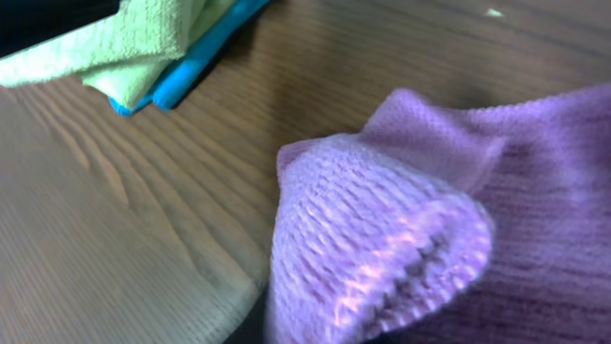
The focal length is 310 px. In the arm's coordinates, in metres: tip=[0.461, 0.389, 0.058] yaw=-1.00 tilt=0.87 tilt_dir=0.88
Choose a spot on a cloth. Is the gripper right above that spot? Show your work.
Cloth: at (143, 33)
Going straight down, the gripper lands at: (348, 288)
Offset right in the image ≈ -0.098 m
Offset up in the image ≈ 0.136 m
Image right, in the arm's axes = (cos(yaw), sin(yaw)) = (cos(-1.00), sin(-1.00)) = (0.540, -0.841)
Image up, in the arm's axes = (-sin(yaw), cos(yaw)) = (0.841, 0.540)
Move = offset right × image right + offset up × image up = -0.098 × (0.540, -0.841) + 0.136 × (0.841, 0.540) = (0.061, 0.156) m
Goal = tip + move = (0.461, 0.389) + (0.061, 0.156) = (0.522, 0.545) m
Length of the move = √(0.061² + 0.156²) = 0.168 m
Lined up (within 0.02 m)? 0.168 ≥ 0.02, so no
